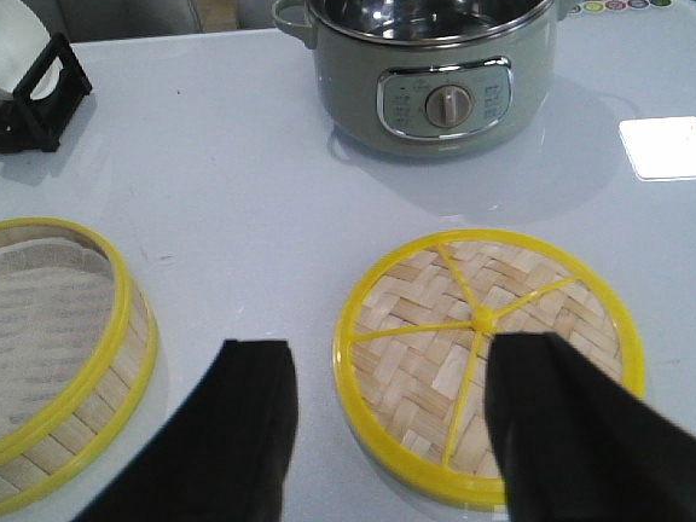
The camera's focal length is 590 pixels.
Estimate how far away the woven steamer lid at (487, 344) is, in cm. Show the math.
Real size ≈ 22.1 cm
Opposite edges: (362, 444), (585, 267)
Size in pixels = sqrt((585 - 362)^2 + (444 - 267)^2) = 285 px
Distance = focal length * real size / size in pixels = 590 * 22.1 / 285 = 45.8 cm
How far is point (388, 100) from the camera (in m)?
0.528
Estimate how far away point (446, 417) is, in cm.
39.1
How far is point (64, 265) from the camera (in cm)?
50.1
